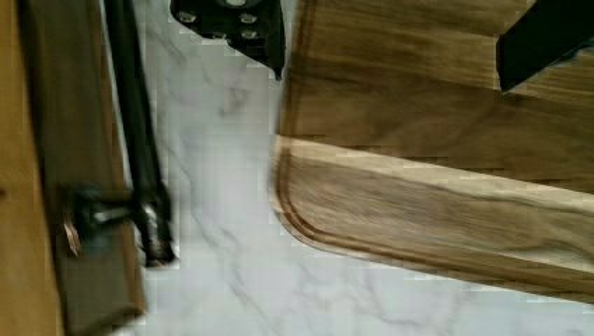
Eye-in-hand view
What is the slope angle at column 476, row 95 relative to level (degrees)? 1
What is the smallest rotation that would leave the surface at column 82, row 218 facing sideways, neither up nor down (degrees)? 38
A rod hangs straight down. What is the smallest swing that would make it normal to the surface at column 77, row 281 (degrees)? 88
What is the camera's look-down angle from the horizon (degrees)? 86
